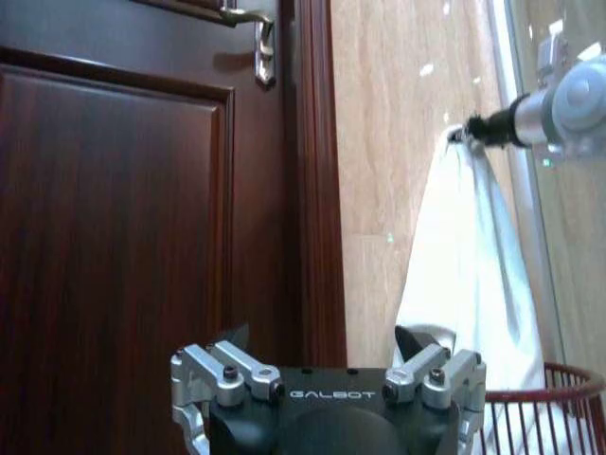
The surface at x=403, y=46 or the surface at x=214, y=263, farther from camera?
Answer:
the surface at x=403, y=46
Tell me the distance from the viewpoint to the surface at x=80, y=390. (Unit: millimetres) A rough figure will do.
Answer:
512 millimetres
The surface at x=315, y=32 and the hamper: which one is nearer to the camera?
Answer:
the hamper
